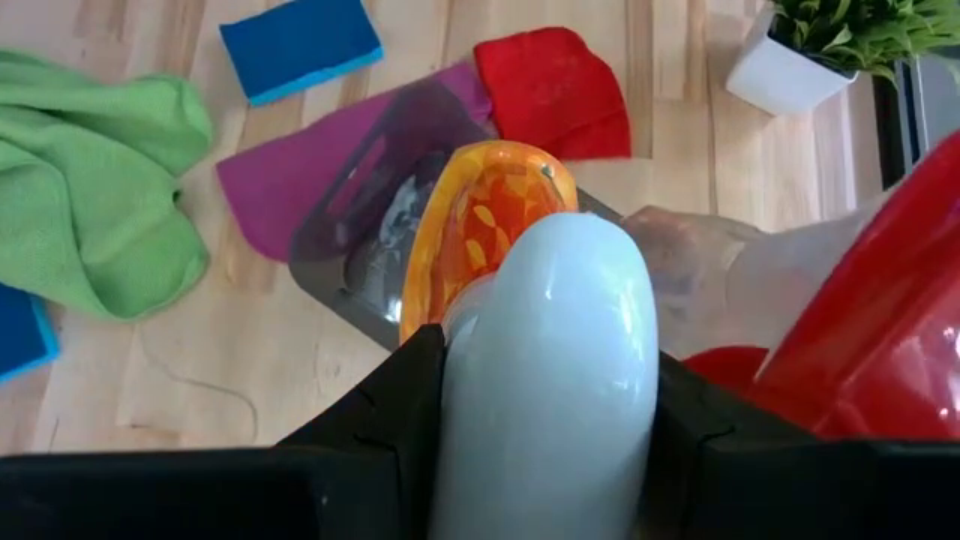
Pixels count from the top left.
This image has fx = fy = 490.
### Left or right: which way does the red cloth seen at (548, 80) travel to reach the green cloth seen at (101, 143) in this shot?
Left.

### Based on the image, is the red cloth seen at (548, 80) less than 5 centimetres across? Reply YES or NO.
NO.

